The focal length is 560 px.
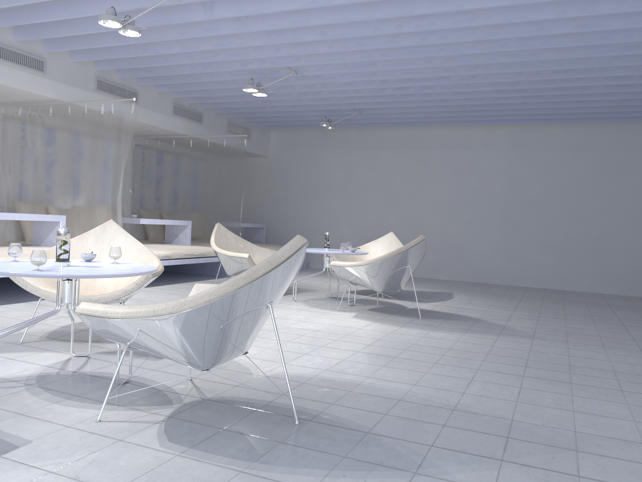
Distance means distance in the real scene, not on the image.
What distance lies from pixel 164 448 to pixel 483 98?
6.35 metres

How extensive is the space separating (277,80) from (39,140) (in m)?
2.72

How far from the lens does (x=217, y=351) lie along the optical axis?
215cm

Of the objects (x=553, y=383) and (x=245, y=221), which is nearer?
(x=553, y=383)

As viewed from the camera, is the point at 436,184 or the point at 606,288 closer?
the point at 606,288

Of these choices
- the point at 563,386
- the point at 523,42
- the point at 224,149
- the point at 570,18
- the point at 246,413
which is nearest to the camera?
the point at 246,413

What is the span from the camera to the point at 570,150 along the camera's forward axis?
8.42 metres

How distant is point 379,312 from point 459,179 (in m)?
4.48

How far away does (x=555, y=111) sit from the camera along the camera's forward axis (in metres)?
7.44

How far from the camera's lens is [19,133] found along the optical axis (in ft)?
20.6

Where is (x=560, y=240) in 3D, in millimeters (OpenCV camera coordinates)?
(3657, -5, 8479)

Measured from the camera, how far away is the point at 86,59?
6.07 metres

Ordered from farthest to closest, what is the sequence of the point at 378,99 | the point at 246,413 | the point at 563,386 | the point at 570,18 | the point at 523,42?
the point at 378,99
the point at 523,42
the point at 570,18
the point at 563,386
the point at 246,413

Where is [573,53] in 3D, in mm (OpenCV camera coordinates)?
(2329, -1729, 5118)

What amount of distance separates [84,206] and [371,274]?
318 cm

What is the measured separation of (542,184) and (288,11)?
546cm

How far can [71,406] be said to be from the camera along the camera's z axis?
7.53ft

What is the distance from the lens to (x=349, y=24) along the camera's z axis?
16.0ft

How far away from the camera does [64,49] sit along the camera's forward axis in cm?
572

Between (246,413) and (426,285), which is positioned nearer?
(246,413)

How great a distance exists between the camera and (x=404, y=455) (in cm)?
198

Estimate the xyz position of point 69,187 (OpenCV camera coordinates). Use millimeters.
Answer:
(-2721, -581, 6026)

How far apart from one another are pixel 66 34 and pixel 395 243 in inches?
164
